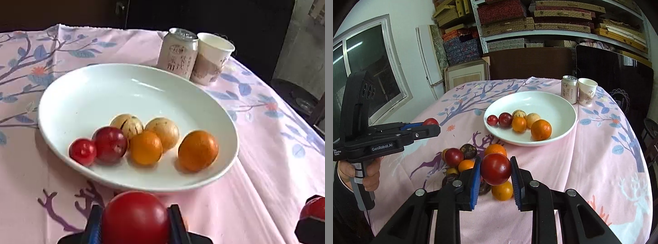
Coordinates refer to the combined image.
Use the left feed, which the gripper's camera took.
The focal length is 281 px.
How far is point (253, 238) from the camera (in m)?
0.273
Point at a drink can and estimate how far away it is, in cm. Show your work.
Position in the image: (178, 52)
Endpoints: (161, 46), (195, 57)
Apparent size = √((195 − 161)² + (57 − 46)²) = 36 px
True size ≈ 6.2 cm
Distance from the camera = focal length × true size ÷ apparent size = 281 × 6.2 ÷ 36 = 48.4 cm
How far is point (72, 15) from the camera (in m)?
1.069
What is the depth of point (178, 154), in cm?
31.5
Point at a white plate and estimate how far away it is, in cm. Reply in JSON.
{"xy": [93, 100], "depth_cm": 39.5}
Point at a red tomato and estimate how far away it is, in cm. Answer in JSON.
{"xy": [136, 226], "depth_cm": 10.5}
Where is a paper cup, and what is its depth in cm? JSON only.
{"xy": [213, 58], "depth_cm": 46.6}
